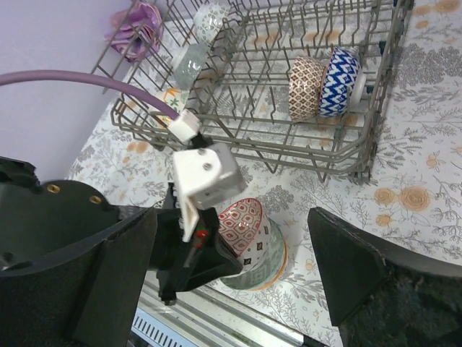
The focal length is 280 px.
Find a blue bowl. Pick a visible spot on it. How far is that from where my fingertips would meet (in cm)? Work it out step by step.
Where the fingertips would meet: at (232, 212), depth: about 14.9 cm
Blue bowl: at (343, 68), depth: about 41.1 cm
Forward = object depth - fingertip depth = 41.1 - 14.9 = 26.2 cm
Right of the fingertips: about 16.2 cm
Down from the fingertips: about -17.7 cm
Total distance = sqrt(forward^2 + right^2 + down^2) = sqrt(26.2^2 + 16.2^2 + (-17.7)^2) = 35.5 cm
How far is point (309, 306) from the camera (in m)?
0.421
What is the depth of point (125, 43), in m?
0.883
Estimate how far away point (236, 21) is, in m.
0.769
